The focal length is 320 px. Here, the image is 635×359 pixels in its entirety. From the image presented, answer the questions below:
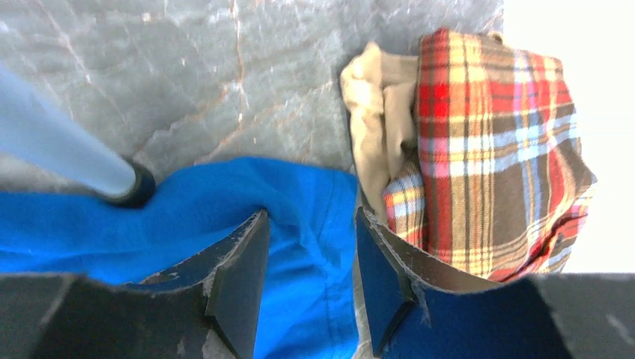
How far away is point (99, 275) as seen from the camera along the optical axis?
132mm

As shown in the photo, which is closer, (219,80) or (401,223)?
(219,80)

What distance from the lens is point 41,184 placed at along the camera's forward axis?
0.409 ft

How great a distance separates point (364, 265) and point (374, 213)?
0.365ft

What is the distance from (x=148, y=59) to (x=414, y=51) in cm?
18.9

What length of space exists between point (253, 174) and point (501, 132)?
136 millimetres

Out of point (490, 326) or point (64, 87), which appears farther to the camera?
point (64, 87)

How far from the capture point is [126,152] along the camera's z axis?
0.141 m

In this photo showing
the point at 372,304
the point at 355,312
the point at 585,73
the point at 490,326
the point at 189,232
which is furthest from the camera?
the point at 585,73

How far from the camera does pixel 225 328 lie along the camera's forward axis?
0.075 metres

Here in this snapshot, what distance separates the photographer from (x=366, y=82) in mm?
197

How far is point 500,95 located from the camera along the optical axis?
0.588 ft

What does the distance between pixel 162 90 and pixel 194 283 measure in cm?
11.1

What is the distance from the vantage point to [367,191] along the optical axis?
22.0cm

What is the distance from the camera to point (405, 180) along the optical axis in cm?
18.7

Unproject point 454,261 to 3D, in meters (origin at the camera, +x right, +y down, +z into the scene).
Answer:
(0.080, 0.047, 0.186)

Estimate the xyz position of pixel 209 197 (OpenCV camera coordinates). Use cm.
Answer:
(-5.0, 0.8, 15.2)
